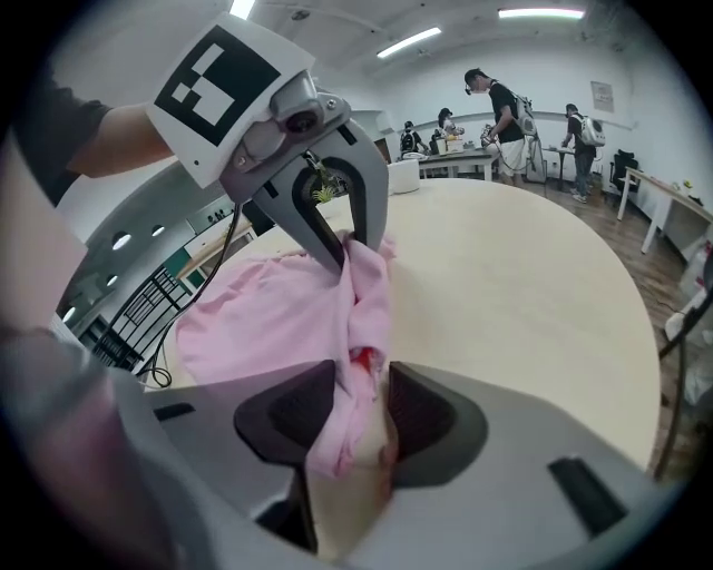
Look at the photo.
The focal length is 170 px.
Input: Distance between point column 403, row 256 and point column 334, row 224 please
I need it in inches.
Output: 10.3 inches
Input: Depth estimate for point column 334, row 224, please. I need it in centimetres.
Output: 41.4 centimetres
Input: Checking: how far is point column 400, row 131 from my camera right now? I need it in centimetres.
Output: 360.6 centimetres
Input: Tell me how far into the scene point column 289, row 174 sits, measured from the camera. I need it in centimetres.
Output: 10.0 centimetres
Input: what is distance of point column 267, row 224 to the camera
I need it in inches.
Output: 92.3 inches
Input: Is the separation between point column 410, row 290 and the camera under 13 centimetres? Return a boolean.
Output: false
